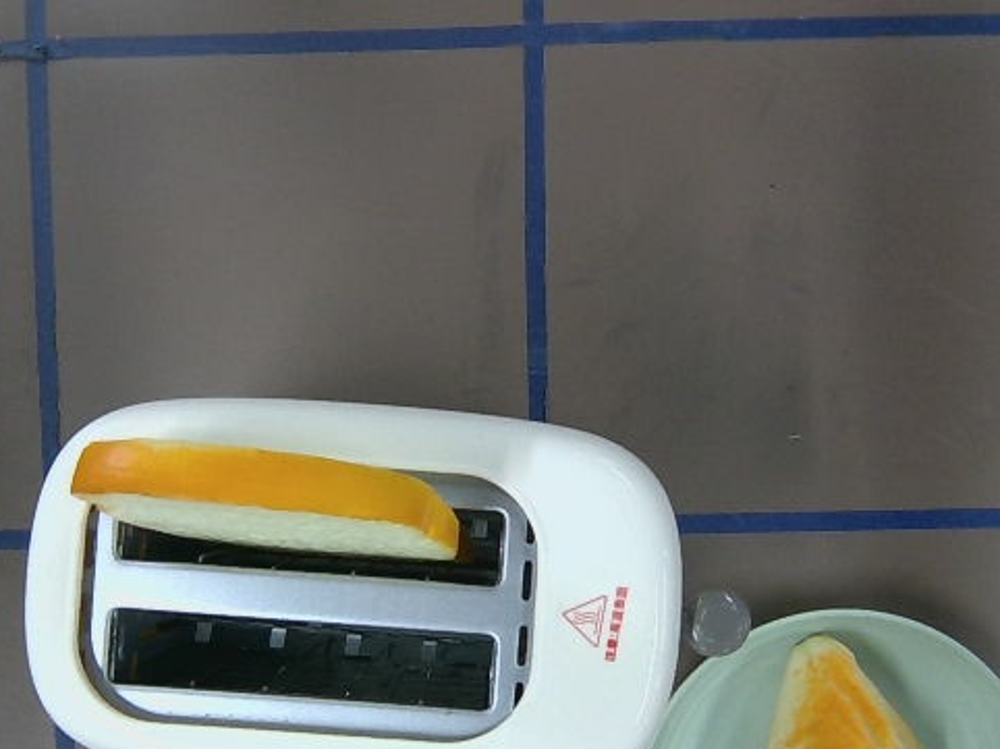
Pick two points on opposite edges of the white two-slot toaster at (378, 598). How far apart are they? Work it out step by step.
Actual size: about 22.0 cm
Edges: (27, 574), (679, 619)
Apparent size = sqrt((679 - 27)^2 + (619 - 574)^2) = 654 px
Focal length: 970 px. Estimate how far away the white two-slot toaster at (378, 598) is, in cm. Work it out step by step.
Distance = focal length * actual size / apparent size = 970 * 22.0 / 654 = 32.6 cm
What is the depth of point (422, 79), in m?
0.471
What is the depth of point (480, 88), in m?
0.471
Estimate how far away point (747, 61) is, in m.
0.469
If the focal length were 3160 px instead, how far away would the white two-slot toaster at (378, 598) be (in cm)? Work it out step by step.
Distance = focal length * actual size / apparent size = 3160 * 22.0 / 654 = 106.3 cm
